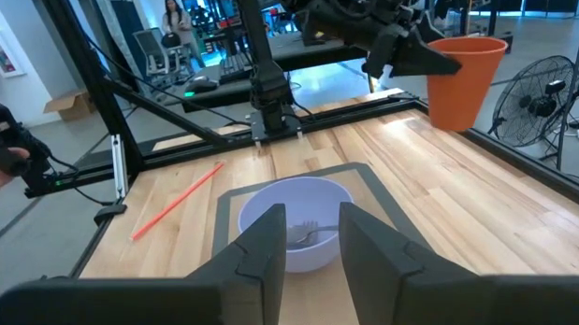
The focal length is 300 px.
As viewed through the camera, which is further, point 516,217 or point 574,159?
point 574,159

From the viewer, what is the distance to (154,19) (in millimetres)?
4898

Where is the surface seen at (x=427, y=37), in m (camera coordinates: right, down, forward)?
(0.189, -0.172, 0.419)

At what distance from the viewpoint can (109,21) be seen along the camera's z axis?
174.17 inches

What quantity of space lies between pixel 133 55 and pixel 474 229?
17.763ft

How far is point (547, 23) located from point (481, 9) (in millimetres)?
1323

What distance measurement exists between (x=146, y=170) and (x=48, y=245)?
175.5cm

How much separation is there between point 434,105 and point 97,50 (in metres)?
0.669

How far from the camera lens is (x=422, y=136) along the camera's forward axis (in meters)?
0.648

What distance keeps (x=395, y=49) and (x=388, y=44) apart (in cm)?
2.2

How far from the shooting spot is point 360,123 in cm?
76.4

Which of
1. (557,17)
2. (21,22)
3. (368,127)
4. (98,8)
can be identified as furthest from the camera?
(557,17)

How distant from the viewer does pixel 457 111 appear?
39.1 centimetres

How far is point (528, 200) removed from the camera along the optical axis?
1.418 feet

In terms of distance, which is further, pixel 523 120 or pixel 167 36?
pixel 167 36

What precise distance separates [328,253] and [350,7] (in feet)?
1.017

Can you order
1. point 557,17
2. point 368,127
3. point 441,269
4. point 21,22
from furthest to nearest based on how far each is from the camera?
point 557,17 > point 21,22 > point 368,127 > point 441,269

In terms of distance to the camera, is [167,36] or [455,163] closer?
[455,163]

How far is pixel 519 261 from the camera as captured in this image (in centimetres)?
35.1

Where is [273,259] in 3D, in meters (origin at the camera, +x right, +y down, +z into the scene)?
(-0.004, 0.022, 0.069)

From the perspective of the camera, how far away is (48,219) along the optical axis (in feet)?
7.214

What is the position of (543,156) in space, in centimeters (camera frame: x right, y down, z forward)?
(154.9, -3.7, 185.2)

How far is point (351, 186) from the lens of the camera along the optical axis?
53.9cm
